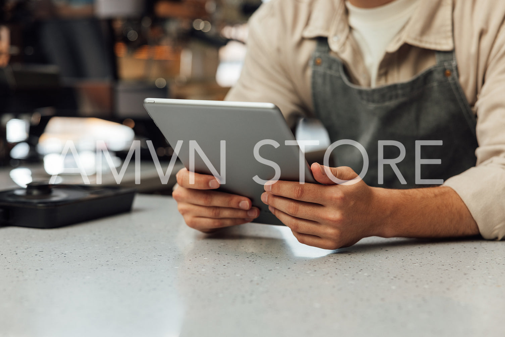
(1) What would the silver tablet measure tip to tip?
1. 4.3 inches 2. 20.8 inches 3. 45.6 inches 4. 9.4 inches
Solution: 4. 9.4 inches
